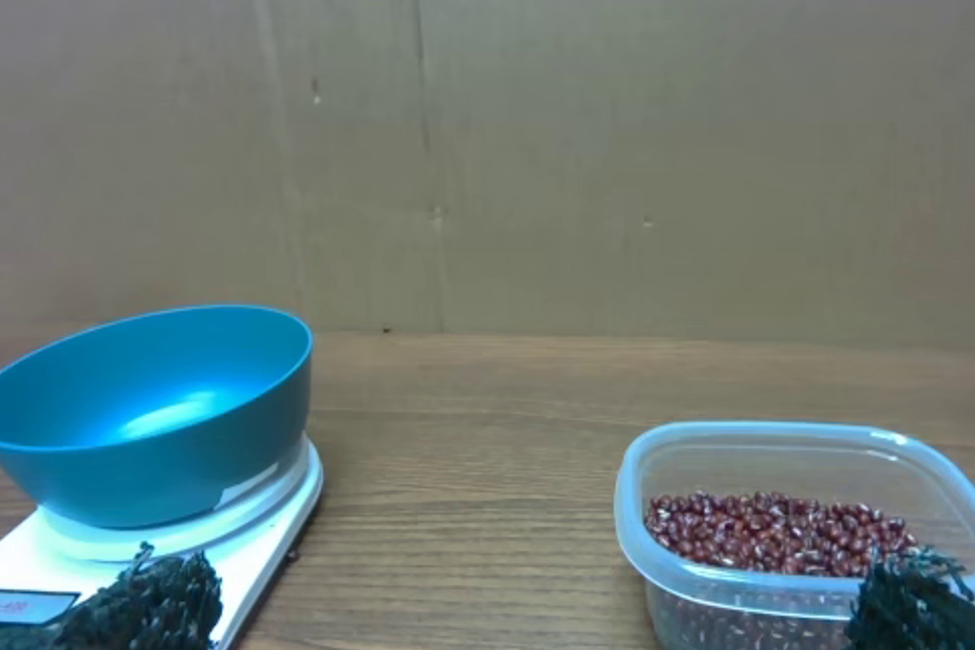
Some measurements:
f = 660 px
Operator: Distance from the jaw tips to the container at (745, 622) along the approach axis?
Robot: Roughly 117 mm
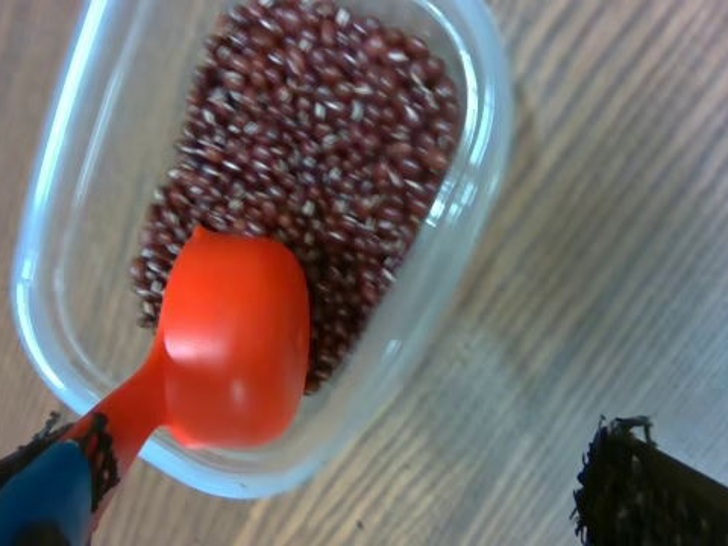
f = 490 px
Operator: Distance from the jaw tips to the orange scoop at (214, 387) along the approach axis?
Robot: Roughly 37 mm
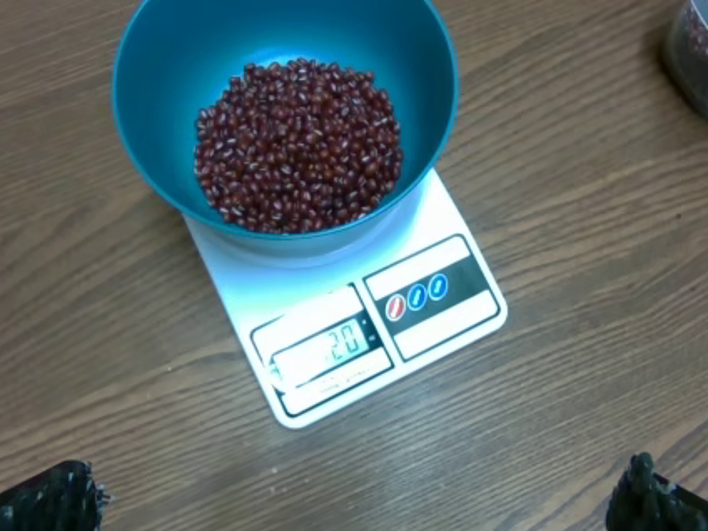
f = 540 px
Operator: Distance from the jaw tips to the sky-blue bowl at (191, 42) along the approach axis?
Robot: Roughly 261 mm
